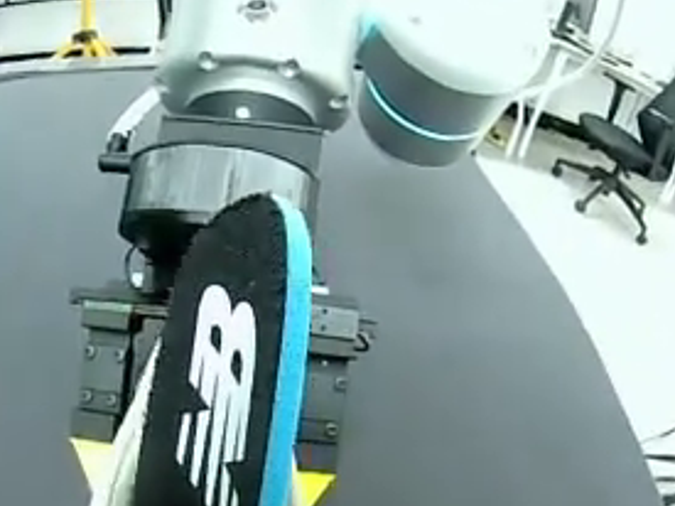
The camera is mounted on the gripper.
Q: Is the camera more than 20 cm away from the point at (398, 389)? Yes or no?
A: Yes.
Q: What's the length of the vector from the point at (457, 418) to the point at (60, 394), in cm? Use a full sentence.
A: The real-world distance between the point at (457, 418) and the point at (60, 394) is approximately 25.7 cm.
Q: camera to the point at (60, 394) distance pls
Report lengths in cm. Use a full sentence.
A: The camera is separated from the point at (60, 394) by 27.1 cm.
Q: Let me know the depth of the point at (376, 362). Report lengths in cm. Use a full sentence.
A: In camera coordinates, the point at (376, 362) has a depth of 35.0 cm.
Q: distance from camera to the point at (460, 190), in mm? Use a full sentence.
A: From where the picture was taken, the point at (460, 190) is about 589 mm away.
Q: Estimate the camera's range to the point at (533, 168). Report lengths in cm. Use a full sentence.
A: Along the camera's viewing axis, the point at (533, 168) is 284.4 cm out.
